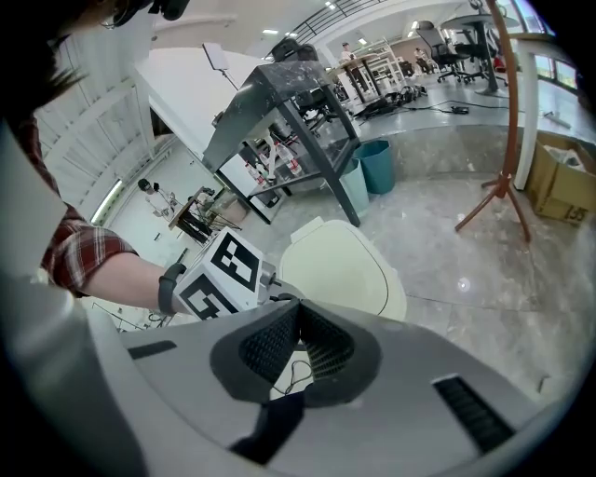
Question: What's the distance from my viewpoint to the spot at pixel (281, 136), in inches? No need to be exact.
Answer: 86 inches

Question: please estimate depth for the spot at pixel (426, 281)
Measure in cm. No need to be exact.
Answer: 43 centimetres

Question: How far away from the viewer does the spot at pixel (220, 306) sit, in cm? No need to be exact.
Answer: 11 centimetres

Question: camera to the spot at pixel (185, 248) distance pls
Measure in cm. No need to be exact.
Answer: 408 centimetres

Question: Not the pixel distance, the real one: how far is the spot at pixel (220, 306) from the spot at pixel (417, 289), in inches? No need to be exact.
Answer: 26 inches

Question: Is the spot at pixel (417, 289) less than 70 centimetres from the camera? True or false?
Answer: True

